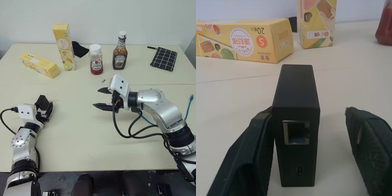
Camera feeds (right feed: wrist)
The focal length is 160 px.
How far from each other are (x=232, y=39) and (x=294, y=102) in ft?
0.865

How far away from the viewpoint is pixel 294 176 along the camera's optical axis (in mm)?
92

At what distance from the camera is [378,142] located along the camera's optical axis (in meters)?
0.062

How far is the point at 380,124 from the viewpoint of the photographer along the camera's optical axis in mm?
70

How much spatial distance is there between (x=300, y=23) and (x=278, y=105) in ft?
0.974

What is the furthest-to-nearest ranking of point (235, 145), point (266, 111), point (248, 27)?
1. point (248, 27)
2. point (266, 111)
3. point (235, 145)

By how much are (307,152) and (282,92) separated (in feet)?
0.114

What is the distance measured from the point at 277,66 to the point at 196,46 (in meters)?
0.195

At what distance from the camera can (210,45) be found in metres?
0.322

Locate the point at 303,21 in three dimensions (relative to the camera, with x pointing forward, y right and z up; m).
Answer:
(0.314, 0.018, 0.150)

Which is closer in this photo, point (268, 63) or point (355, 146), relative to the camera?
point (355, 146)

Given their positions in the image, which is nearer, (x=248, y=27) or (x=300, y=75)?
(x=300, y=75)

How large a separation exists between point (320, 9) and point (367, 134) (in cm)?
29.6

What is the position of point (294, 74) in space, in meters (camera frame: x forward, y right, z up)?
(0.115, 0.001, 0.017)

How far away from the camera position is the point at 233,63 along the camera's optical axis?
11.86 inches

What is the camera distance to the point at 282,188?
0.096 meters

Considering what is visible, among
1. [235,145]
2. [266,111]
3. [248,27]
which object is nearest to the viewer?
[235,145]

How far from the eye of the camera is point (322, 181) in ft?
0.321

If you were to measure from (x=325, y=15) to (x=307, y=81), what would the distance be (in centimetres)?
26.1

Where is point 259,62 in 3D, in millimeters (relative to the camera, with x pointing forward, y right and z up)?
(295, -63, 65)

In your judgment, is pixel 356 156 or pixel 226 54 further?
pixel 226 54

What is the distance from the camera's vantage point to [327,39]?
13.41 inches

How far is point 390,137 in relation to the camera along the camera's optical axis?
6.3 centimetres
